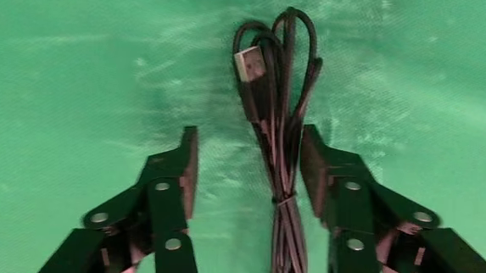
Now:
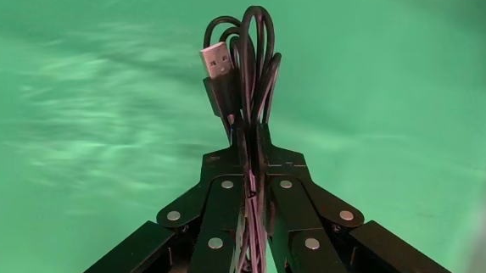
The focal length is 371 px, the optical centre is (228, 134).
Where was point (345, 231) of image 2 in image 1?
on the gripper
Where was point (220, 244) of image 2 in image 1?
on the gripper
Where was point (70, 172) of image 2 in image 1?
[199, 181]
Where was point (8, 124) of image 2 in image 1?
[117, 115]
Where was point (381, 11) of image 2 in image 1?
out of view
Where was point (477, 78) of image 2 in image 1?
out of view
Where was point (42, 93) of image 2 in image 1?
[163, 70]
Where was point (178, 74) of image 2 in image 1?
[357, 37]
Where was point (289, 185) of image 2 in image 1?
on the gripper
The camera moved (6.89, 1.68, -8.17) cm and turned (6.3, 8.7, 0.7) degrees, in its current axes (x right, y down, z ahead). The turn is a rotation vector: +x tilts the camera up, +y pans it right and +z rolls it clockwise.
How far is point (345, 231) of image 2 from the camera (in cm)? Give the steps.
Match in image 1: it moves with the camera, so can't triangulate
Depth ≈ 9.8 cm
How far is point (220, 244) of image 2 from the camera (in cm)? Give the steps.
Match in image 1: it moves with the camera, so can't triangulate
Depth ≈ 8.9 cm
